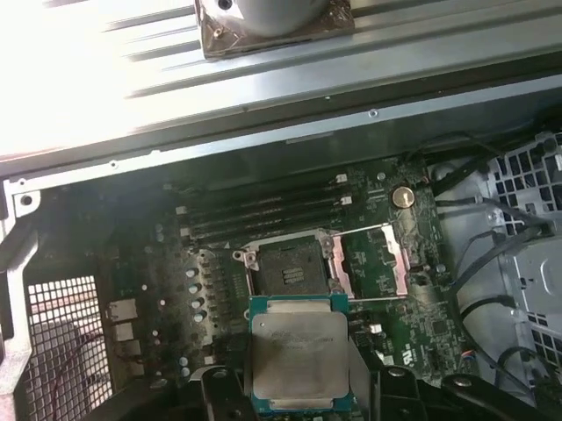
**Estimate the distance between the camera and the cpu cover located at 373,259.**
320mm.

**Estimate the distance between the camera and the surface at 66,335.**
241mm.

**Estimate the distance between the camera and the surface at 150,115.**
363mm.

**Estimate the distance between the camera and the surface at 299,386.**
154mm.

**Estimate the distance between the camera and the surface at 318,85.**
359mm.

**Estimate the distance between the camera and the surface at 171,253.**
326mm.

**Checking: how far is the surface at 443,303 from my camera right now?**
316mm.

